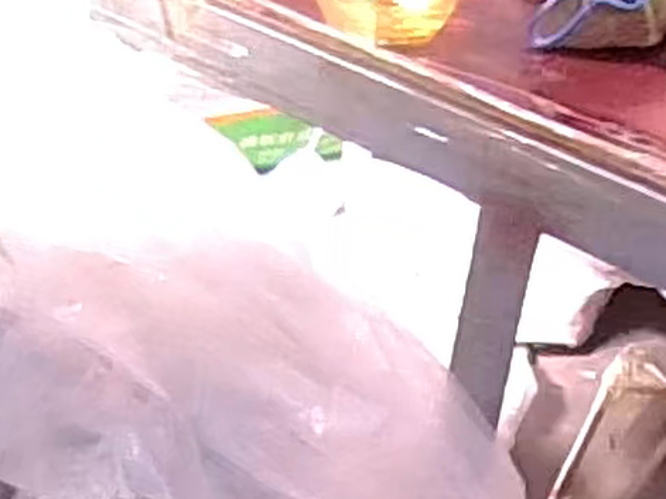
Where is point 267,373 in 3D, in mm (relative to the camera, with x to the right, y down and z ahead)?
(-35, 68, 547)

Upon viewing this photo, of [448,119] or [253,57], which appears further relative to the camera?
[253,57]

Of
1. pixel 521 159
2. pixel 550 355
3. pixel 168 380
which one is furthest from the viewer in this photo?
pixel 550 355

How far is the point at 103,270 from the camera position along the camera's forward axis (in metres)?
0.534

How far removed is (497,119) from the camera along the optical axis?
47.8cm

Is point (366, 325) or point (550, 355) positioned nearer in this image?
point (366, 325)

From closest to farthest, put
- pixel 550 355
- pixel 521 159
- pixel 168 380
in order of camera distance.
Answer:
1. pixel 521 159
2. pixel 168 380
3. pixel 550 355

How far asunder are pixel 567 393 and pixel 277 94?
86.8cm

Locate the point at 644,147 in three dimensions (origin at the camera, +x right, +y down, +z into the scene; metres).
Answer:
(0.144, -0.047, 0.447)

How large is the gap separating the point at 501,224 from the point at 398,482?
0.152 metres

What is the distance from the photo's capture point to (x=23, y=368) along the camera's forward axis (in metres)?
0.528

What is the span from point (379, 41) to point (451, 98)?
0.046 m

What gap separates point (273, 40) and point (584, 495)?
73.3 cm

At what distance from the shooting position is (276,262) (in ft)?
1.797

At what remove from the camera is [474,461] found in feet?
1.786

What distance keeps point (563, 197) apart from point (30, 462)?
305mm

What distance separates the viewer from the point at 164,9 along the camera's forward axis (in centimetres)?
58.6

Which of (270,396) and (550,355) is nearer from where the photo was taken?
(270,396)

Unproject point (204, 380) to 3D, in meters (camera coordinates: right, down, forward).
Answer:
(-0.069, 0.071, 0.543)

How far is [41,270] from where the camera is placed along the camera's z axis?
54.5 cm

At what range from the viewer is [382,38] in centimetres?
49.3

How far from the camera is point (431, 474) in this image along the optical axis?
0.539 meters

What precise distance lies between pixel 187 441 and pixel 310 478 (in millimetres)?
69
